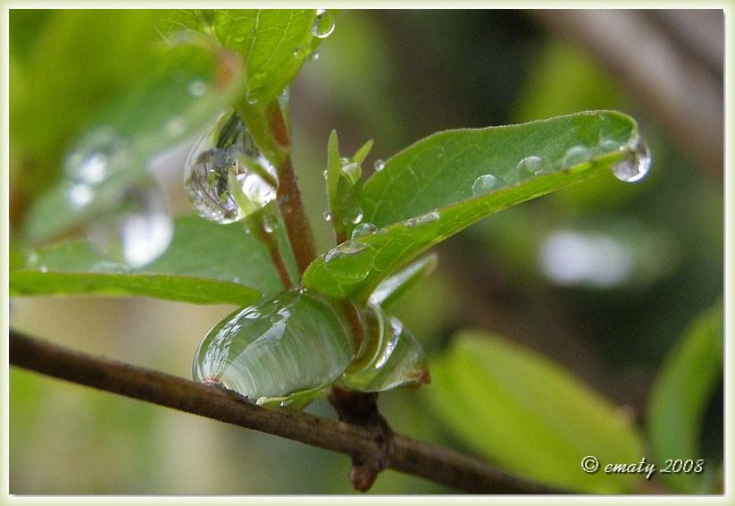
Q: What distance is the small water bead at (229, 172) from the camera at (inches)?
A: 2.1
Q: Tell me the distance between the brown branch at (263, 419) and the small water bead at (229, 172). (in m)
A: 0.013
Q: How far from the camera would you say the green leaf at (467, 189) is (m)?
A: 0.051
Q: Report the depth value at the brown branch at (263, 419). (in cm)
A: 4.7
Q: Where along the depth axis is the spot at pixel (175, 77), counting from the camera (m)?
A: 0.041
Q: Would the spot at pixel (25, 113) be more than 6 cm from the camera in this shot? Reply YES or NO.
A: NO
